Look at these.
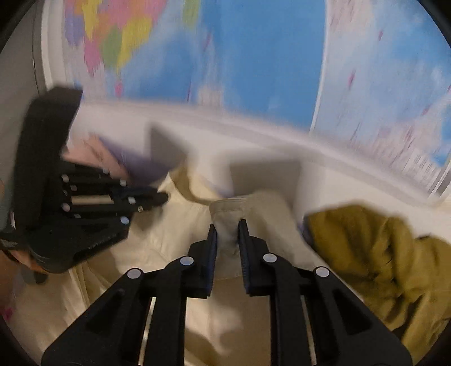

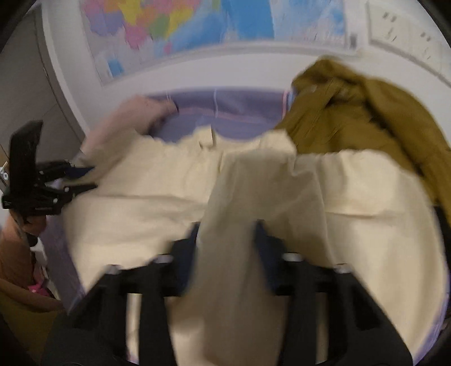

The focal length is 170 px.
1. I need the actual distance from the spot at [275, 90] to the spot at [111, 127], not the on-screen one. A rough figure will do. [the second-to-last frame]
0.38 m
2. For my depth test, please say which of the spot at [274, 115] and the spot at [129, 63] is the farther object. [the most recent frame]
The spot at [129, 63]
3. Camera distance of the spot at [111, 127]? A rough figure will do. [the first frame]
0.33 m
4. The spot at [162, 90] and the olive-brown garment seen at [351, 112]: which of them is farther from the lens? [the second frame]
The spot at [162, 90]
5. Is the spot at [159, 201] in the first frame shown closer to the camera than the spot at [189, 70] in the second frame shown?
Yes
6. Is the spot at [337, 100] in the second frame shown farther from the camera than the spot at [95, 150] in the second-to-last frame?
No
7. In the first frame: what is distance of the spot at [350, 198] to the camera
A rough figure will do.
0.13 m
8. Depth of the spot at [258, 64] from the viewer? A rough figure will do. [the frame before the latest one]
0.13 m
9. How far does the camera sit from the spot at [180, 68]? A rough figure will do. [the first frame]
0.17 m
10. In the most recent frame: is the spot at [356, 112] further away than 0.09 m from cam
Yes
